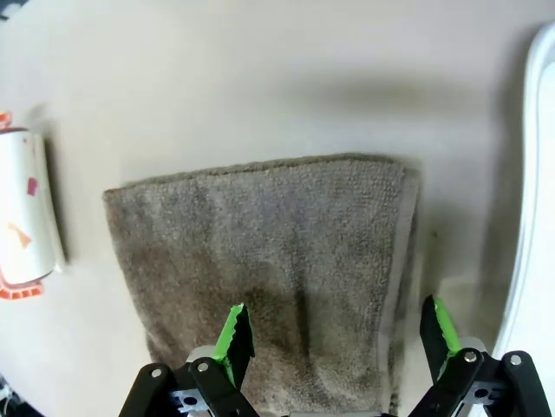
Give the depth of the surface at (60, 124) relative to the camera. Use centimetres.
18.2 centimetres
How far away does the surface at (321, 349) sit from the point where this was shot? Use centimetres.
14.6 centimetres
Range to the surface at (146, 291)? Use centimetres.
17.1 centimetres
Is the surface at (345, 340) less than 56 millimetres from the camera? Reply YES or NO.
NO
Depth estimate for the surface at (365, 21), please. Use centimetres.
11.5 centimetres
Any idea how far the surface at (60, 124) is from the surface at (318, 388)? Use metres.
0.236 metres
